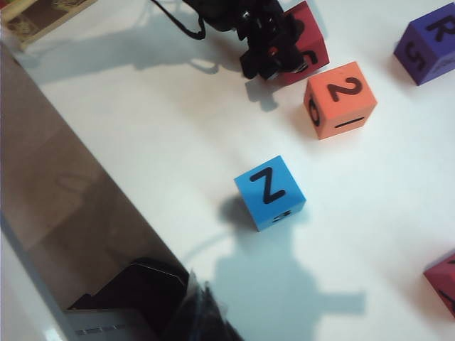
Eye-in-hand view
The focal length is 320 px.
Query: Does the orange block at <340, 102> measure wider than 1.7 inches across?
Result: yes
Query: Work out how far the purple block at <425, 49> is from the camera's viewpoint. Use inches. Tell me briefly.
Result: Somewhere near 12.8 inches.
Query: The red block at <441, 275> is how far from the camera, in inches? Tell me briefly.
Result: It's about 10.8 inches away.
